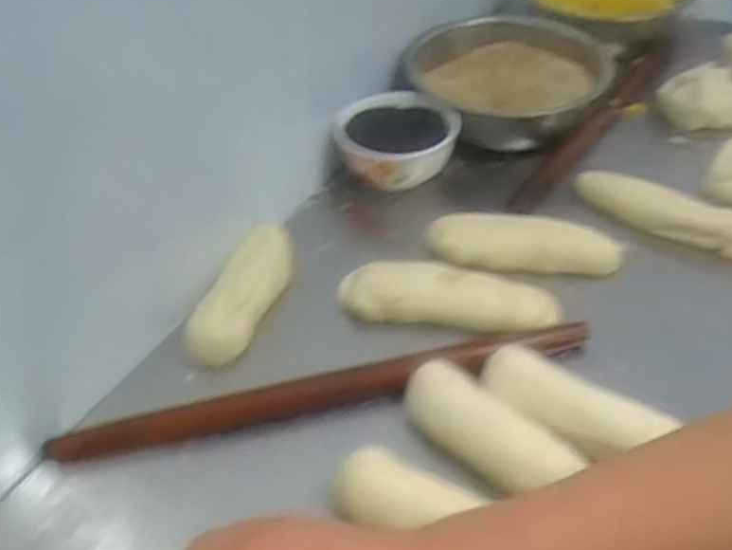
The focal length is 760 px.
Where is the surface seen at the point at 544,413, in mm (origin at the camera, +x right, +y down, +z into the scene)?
(118, 91, 501)

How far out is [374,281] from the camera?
0.606 metres

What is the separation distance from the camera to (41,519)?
1.659ft

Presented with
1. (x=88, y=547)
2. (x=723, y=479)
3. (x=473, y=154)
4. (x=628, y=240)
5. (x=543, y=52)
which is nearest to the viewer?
(x=723, y=479)

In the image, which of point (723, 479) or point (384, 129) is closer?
point (723, 479)

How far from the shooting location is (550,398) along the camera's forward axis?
1.659 feet

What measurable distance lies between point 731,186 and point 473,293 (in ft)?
0.947

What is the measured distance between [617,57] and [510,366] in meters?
0.520

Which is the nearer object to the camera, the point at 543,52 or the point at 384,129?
the point at 384,129

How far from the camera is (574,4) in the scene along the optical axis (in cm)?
98.1

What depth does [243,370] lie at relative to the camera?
0.606 meters

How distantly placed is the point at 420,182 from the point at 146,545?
393mm

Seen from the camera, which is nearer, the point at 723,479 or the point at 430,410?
the point at 723,479

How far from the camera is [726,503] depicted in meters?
0.277

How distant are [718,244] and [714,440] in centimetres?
40.0

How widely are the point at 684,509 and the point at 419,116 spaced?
1.631ft

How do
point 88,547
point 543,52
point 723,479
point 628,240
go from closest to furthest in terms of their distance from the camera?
point 723,479, point 88,547, point 628,240, point 543,52

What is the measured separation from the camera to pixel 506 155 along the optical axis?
2.585 ft

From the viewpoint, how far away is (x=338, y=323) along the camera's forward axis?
0.639m

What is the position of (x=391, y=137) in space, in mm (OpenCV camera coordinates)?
(25, -133, 731)

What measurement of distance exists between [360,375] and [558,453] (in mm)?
146

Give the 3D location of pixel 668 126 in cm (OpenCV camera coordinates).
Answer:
(31.9, -15.7, 81.0)

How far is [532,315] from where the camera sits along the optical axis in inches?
23.50
